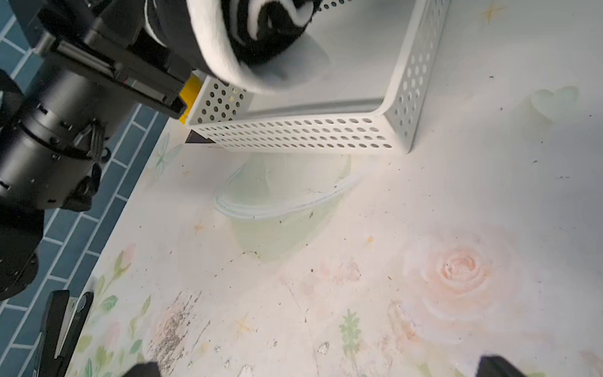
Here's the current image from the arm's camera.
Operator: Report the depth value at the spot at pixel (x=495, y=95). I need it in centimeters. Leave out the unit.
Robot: 32.1
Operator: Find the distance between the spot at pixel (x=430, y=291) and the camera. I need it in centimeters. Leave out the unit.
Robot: 28.5
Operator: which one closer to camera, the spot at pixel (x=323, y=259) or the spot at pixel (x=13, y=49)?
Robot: spot at pixel (x=323, y=259)
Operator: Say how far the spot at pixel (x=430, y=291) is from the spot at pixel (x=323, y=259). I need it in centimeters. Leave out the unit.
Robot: 11.7
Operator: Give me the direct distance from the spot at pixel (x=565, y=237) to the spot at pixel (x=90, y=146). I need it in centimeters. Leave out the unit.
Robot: 34.9
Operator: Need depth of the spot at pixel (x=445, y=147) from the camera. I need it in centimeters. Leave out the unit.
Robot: 33.0
